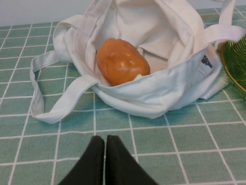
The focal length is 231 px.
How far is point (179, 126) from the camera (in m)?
0.293
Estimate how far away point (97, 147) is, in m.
0.100
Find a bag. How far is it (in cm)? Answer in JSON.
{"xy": [155, 90], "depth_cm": 26.5}
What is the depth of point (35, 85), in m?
0.349
